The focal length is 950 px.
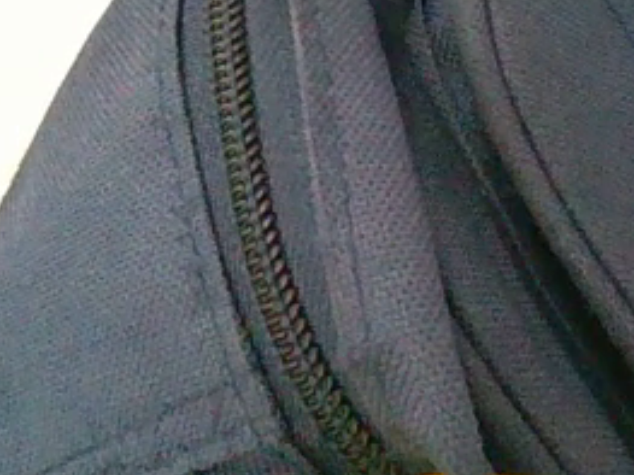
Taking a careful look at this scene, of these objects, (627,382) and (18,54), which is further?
(18,54)

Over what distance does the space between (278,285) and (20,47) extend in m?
0.129

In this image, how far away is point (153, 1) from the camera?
0.115 metres

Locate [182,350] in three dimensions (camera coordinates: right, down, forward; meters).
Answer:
(-0.014, 0.012, 0.109)

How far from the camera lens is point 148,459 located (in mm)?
113

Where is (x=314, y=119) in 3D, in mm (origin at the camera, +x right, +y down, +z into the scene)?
(0, -13, 104)

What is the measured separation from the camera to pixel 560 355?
0.119m

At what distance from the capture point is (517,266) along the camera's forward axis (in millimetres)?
120

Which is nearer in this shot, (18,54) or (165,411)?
(165,411)

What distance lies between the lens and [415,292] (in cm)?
9.9

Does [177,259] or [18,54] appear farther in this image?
[18,54]

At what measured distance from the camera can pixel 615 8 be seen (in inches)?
4.90

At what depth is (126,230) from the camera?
112 mm

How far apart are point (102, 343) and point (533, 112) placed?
59 millimetres

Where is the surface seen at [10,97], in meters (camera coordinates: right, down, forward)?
(-0.062, -0.029, 0.206)

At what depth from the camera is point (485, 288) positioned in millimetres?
118

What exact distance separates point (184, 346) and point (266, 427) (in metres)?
0.013

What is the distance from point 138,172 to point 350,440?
3.9cm

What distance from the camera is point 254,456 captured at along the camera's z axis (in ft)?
0.348
